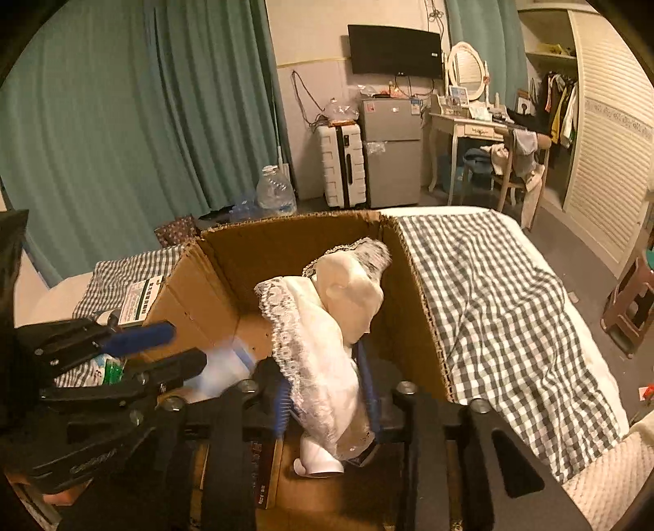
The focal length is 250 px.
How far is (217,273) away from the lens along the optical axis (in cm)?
30.0

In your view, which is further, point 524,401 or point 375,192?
point 375,192

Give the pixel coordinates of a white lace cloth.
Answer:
(323, 327)

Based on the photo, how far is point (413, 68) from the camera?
1.351 metres

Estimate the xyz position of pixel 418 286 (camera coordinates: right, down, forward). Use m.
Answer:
(0.067, 0.009, 0.175)

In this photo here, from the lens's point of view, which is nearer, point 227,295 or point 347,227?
point 347,227

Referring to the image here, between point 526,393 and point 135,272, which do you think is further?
point 135,272

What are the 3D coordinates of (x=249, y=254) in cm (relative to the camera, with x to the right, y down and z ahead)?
(-8.9, -2.3, 28.7)

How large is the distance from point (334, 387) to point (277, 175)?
1588 mm

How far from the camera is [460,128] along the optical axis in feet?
4.347

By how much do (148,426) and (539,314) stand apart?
42.4cm

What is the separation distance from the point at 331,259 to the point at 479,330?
0.289 meters

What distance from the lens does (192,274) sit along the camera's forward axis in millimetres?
252

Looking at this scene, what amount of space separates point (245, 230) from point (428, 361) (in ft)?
0.723

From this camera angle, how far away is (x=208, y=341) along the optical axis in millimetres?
270

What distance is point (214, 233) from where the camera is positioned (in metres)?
0.266

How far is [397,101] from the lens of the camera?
51.26 inches

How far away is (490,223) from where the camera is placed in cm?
44.5
